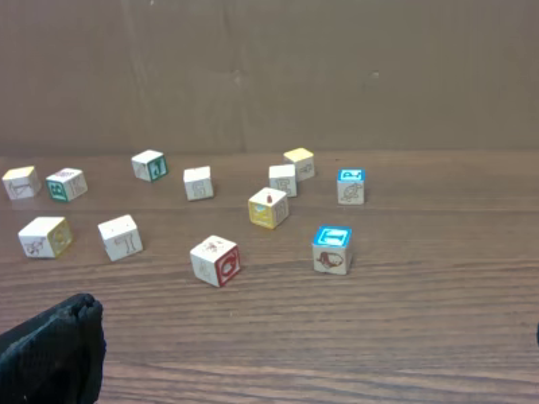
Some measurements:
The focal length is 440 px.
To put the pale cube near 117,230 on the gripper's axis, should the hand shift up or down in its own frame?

down

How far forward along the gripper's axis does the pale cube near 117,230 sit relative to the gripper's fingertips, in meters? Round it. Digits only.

0.28

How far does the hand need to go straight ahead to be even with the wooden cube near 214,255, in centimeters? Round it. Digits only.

24

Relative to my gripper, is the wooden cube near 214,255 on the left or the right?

left

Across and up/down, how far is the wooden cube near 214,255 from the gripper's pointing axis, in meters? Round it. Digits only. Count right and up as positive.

[-0.10, -0.16]

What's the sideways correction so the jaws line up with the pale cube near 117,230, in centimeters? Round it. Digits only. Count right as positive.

-21

